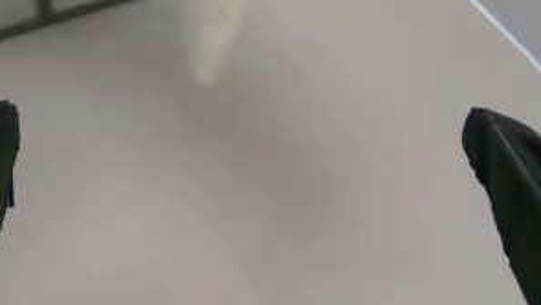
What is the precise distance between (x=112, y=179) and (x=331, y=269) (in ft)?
0.54

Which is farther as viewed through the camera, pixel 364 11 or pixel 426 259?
pixel 364 11

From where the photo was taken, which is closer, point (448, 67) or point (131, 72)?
point (131, 72)

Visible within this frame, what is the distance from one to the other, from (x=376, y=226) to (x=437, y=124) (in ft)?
0.45

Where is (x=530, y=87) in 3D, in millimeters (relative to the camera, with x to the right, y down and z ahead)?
(245, -62, 598)

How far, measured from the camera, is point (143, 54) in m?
0.47

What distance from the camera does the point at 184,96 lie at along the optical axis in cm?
46.6

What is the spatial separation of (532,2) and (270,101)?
27.4 centimetres

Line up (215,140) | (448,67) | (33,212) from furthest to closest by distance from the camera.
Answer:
1. (448,67)
2. (215,140)
3. (33,212)

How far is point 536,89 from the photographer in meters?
0.60

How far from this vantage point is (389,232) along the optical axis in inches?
18.26

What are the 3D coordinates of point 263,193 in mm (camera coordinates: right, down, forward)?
(-7, 30, 443)

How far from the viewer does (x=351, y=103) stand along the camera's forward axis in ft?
1.73

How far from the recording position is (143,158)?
421 millimetres

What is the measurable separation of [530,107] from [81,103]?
0.42 m

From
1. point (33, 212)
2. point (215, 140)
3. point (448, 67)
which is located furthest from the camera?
point (448, 67)

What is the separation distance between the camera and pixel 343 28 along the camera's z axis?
0.58m

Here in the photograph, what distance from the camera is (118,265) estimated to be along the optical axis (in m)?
0.37

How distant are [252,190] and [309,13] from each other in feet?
0.70

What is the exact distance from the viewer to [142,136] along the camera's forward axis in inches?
16.98

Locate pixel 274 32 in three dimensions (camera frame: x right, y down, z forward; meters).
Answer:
(0.002, -0.109, 0.544)

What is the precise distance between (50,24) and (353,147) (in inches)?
10.31
